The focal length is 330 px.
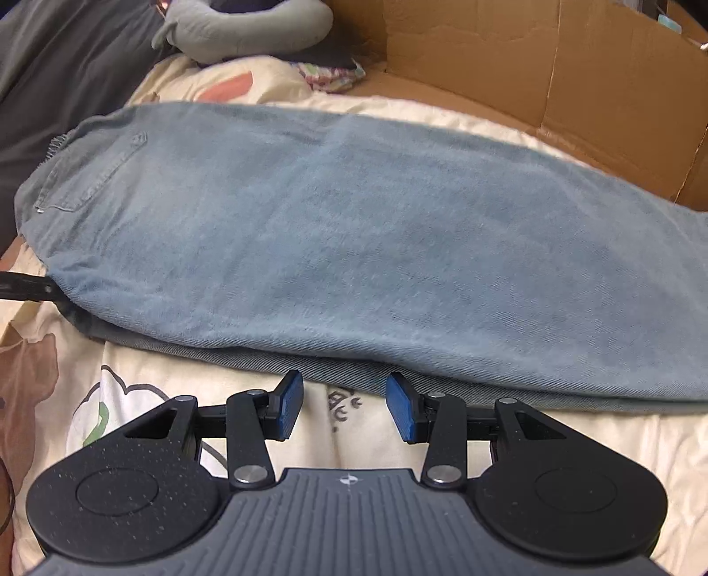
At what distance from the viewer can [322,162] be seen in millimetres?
279

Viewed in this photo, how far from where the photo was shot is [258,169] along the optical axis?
28.5 cm

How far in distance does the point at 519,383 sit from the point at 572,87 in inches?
15.35

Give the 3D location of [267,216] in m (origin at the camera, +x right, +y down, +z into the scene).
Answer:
(-0.068, -0.068, 0.245)

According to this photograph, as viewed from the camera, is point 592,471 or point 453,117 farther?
point 453,117

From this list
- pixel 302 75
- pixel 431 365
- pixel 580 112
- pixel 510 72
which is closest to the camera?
pixel 431 365

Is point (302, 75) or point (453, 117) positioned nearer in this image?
point (453, 117)

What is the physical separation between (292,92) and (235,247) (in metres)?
0.292

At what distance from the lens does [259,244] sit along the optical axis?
0.750 ft

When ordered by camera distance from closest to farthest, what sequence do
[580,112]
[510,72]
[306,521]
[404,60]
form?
[306,521], [580,112], [510,72], [404,60]

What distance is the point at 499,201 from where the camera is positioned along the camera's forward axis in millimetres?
235

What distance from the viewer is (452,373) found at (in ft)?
0.528

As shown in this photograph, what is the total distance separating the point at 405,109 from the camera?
1.121ft

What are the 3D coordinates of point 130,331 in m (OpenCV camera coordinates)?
(-0.159, 0.020, 0.196)

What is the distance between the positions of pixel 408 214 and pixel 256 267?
113 millimetres

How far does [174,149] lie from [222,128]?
6.4cm

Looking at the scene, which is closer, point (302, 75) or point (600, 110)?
point (600, 110)

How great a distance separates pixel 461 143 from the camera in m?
0.287

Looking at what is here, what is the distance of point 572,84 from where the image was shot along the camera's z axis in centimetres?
27.8

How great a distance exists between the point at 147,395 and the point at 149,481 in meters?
0.160

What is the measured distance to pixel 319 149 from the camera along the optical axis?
0.293m

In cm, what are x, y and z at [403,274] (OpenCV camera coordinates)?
(3.0, -1.8, 20.1)

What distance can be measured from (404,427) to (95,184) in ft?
1.442
